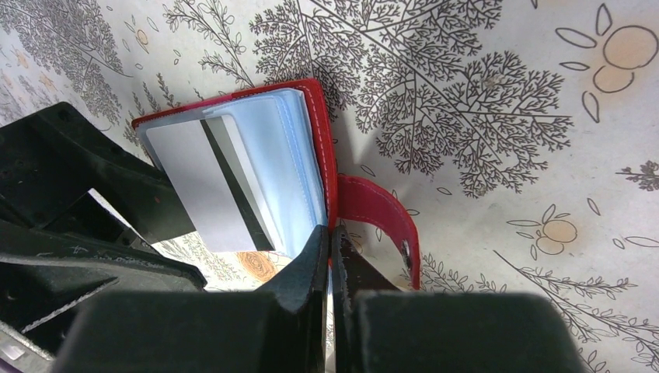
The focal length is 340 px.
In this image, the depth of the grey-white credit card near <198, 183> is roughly 0.189m.
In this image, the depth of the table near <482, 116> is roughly 0.109m.
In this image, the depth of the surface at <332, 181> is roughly 0.142m.
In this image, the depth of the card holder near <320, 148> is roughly 0.138m.
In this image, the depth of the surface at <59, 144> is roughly 0.186m.
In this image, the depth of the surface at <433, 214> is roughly 0.140m.
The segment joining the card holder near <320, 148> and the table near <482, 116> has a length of 0.061m.
